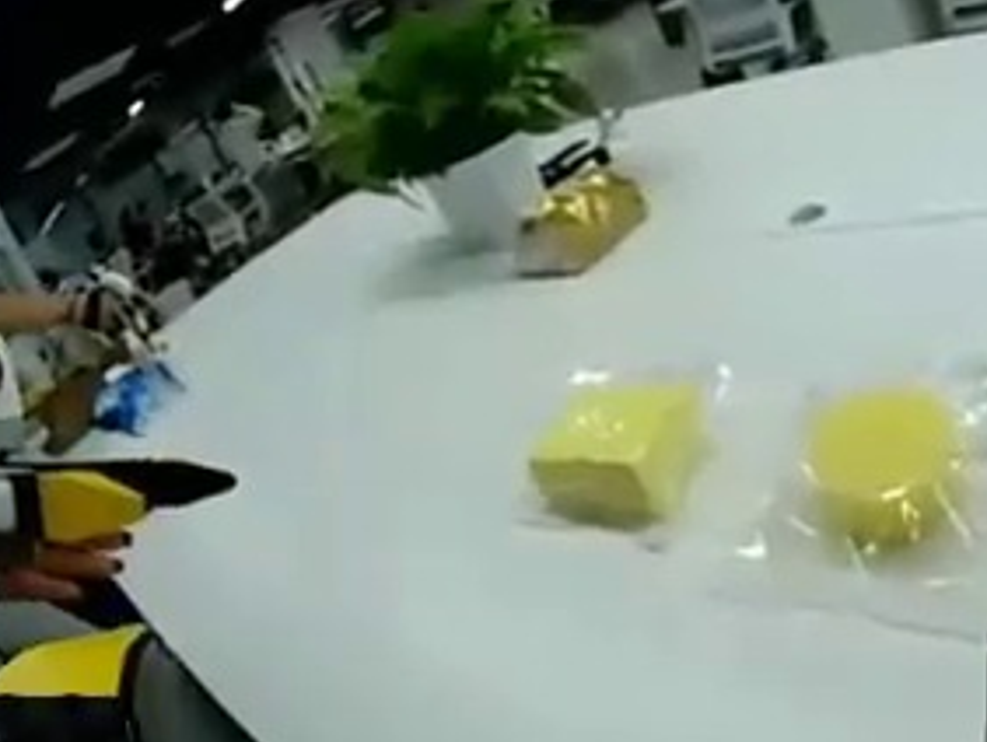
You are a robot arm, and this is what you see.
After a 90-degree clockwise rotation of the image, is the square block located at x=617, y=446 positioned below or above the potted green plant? Below
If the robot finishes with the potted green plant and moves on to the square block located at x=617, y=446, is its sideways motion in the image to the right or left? Right
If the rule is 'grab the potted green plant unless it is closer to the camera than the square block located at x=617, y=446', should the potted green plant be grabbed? Yes
